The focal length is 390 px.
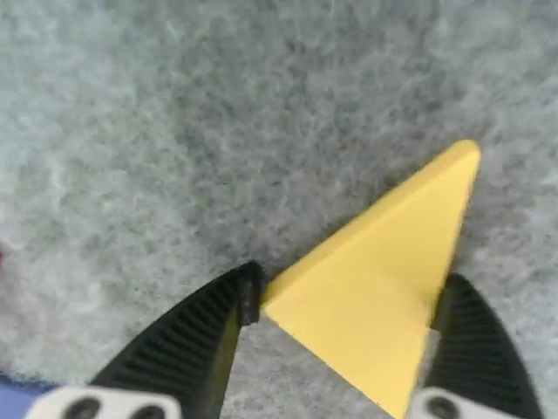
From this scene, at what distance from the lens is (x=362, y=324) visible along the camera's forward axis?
114 mm

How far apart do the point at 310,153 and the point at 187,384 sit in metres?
0.060

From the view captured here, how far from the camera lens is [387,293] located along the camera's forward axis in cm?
11.0

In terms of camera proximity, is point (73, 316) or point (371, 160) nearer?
point (371, 160)

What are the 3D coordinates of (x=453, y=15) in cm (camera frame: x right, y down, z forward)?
(3.9, -4.1, 8.6)

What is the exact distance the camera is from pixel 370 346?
118mm

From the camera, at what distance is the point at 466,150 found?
0.316 feet

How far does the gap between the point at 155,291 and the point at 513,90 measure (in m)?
0.112

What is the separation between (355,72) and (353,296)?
5.9cm

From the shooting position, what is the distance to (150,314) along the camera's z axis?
12.9cm

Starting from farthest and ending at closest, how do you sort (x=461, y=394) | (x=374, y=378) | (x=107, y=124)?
(x=374, y=378) → (x=107, y=124) → (x=461, y=394)

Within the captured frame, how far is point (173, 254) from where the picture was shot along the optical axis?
0.117 m

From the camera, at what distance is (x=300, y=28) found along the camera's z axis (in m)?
0.088

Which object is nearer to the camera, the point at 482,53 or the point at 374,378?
the point at 482,53

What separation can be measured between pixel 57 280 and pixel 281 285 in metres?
0.071

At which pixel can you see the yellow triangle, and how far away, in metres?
[383, 305], 0.111 metres

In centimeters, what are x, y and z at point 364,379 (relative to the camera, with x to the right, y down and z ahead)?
(2.8, 5.4, 12.3)

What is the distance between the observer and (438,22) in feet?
0.283
